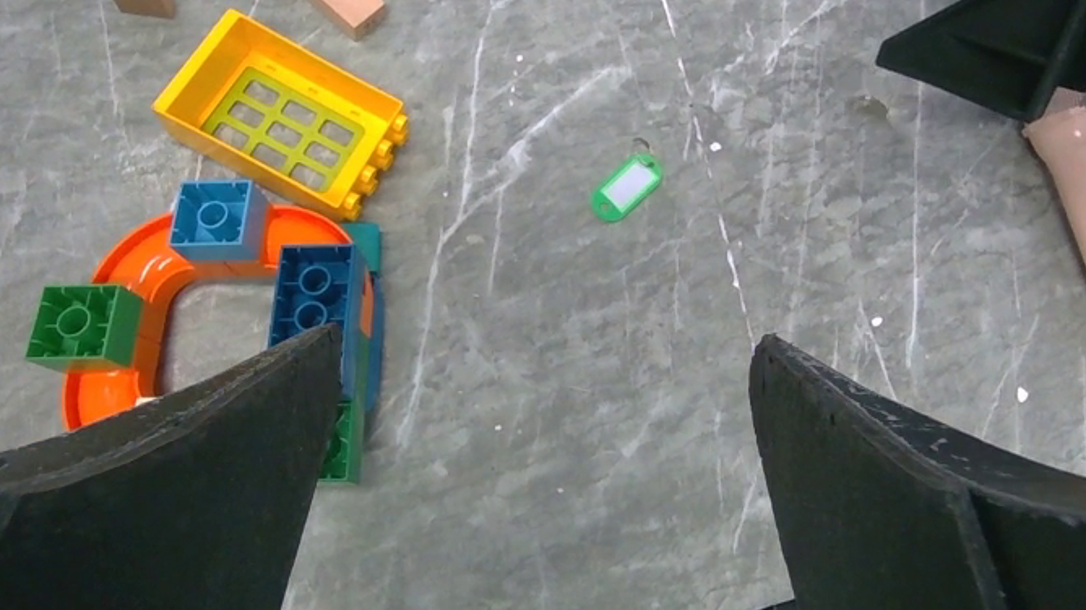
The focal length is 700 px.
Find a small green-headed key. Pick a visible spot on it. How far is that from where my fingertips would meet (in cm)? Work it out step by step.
Where the fingertips would meet: pixel (544, 343), depth ≈ 14.9 cm
Small green-headed key: pixel (629, 185), depth ≈ 40.0 cm
Forward = object depth - fingertip depth = 40.0 - 14.9 = 25.1 cm
Right of the fingertips ≈ 3.8 cm
Down from the fingertips ≈ -6.0 cm
Distance = √(forward² + right² + down²) = √(25.1² + 3.8² + (-6.0)²) = 26.1 cm
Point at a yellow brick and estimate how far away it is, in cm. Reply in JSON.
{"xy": [284, 114], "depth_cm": 36.5}
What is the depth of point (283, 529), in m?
0.119
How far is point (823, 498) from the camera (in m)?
0.104
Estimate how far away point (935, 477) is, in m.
0.075
